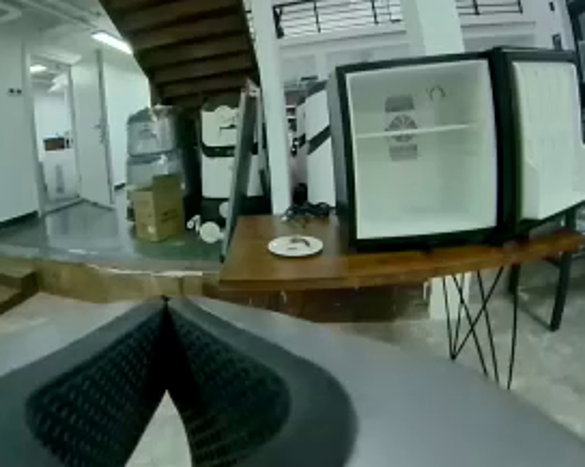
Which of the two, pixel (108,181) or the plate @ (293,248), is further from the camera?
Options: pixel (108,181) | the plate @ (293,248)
pixel (108,181)
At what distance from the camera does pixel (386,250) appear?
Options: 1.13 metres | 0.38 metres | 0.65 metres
1.13 metres
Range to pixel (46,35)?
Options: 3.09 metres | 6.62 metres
3.09 metres
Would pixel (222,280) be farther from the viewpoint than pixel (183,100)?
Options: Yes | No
No
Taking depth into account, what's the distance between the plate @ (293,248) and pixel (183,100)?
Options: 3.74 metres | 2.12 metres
3.74 metres
